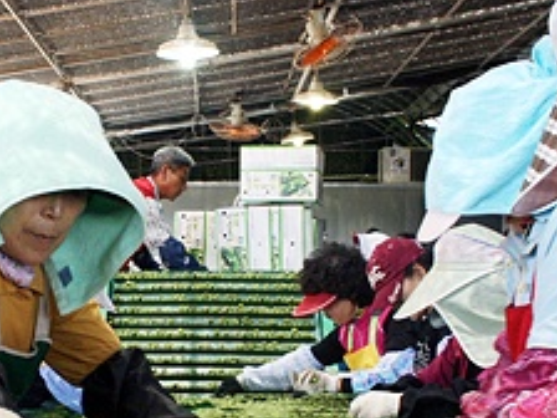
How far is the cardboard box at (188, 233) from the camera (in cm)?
705.1
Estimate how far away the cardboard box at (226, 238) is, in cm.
650.4
